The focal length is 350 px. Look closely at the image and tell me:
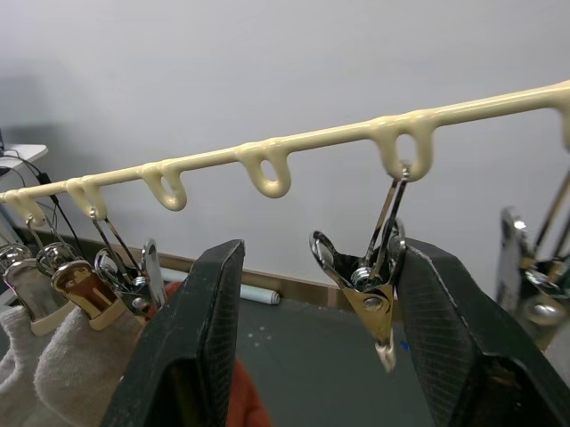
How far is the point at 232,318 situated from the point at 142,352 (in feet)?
0.073

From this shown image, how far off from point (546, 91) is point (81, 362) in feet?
0.659

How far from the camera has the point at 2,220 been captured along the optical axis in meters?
0.920

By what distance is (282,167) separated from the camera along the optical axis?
4.94 inches

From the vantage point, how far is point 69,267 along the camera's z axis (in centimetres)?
15.4

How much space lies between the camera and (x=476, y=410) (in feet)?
0.210

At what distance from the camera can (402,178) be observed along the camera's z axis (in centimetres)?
11.5

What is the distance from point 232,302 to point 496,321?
5.4 centimetres

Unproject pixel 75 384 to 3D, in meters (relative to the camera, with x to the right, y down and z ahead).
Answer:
(-0.093, 0.078, 0.152)

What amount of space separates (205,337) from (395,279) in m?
0.058

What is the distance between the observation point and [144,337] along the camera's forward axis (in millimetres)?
66

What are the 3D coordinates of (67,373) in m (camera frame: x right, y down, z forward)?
(-0.096, 0.072, 0.151)

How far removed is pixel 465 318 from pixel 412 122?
6.2 centimetres

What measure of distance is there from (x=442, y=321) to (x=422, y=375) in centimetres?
1.9

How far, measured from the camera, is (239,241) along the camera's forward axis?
0.103 m

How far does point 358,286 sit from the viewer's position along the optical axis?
0.384 ft

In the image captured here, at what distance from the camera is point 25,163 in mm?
890

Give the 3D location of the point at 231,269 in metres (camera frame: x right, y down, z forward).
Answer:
(-0.013, 0.014, 0.084)
